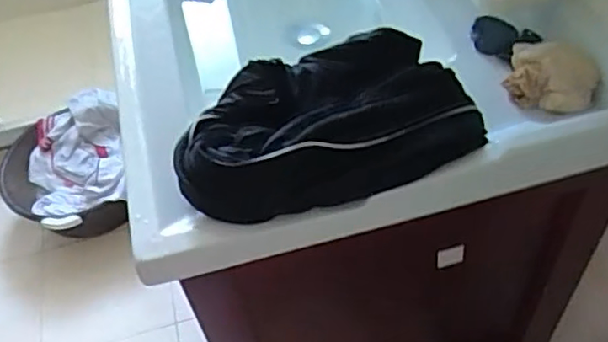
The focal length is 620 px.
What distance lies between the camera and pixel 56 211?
1.46 meters

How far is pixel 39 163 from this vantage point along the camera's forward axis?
1.56m

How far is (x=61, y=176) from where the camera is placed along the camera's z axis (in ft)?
5.02

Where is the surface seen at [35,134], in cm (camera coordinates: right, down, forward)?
(-69.2, -9.4, 159.2)

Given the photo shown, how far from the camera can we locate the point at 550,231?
2.464 feet

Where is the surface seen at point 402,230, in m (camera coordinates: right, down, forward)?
(0.127, 0.076, 0.790)

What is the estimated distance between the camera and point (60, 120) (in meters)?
1.58

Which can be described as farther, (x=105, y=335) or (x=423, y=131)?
(x=105, y=335)

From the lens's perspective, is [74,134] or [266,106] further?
[74,134]

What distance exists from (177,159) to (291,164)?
10.3 centimetres

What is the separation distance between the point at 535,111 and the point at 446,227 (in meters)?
0.24

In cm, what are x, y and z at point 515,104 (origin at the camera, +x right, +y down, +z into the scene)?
(20.1, -6.4, 58.6)

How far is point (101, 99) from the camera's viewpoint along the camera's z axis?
154.8 cm

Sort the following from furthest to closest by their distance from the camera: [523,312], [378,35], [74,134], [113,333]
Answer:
[74,134], [113,333], [523,312], [378,35]

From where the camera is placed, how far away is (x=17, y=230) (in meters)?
1.60

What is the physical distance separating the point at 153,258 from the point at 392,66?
0.839ft

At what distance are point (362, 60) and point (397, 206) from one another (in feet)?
0.44

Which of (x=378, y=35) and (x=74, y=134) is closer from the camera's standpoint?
(x=378, y=35)

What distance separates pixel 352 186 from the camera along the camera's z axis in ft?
1.61

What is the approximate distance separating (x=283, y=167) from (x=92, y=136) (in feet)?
4.00

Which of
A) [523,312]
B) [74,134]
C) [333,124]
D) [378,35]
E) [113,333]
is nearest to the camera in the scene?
[333,124]

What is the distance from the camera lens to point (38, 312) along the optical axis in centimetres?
145.9

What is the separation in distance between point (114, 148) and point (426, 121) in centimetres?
118.4
